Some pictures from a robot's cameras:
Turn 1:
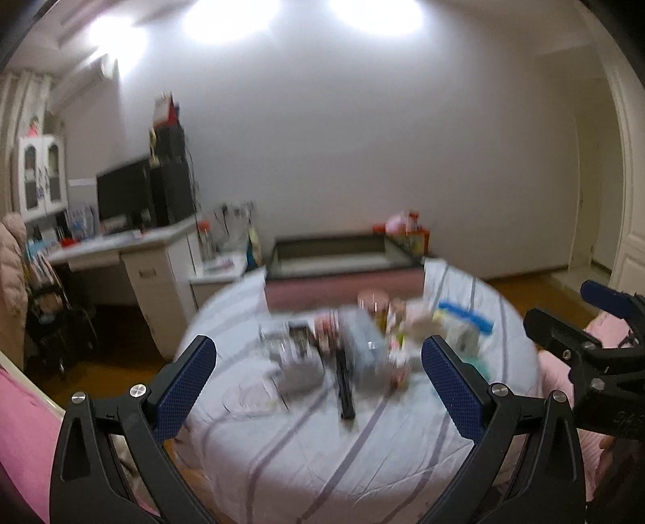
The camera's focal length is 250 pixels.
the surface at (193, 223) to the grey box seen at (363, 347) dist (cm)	139.0
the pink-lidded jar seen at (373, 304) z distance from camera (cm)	31.9
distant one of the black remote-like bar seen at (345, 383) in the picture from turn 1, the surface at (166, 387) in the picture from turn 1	black remote-like bar seen at (345, 383) in the picture from turn 1
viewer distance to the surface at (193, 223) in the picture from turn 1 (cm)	133.2
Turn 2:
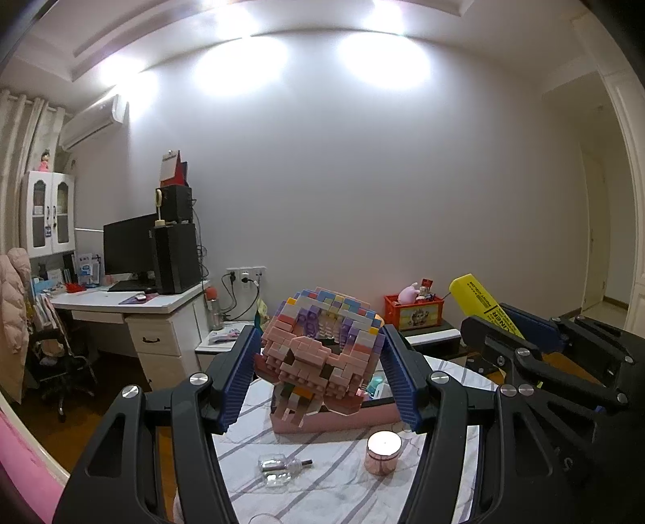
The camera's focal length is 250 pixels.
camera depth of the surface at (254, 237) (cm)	146.2
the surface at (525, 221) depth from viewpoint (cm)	149.4
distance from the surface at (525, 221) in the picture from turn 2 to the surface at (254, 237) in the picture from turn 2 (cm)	210.9
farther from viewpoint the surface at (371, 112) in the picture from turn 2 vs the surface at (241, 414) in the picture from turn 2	surface at (371, 112) in the picture from turn 2
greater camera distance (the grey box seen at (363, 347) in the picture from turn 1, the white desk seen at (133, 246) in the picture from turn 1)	white desk
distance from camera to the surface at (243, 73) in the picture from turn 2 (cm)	129.2
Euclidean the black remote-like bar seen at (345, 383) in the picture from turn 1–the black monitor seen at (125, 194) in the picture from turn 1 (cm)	173.6
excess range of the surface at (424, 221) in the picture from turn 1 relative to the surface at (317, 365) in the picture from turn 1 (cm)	136.5
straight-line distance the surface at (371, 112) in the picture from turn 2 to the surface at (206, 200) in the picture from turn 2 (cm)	120.1
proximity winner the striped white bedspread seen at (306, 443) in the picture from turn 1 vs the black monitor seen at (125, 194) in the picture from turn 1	striped white bedspread
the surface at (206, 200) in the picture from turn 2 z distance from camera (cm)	141.8
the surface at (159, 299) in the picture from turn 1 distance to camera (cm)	110.4
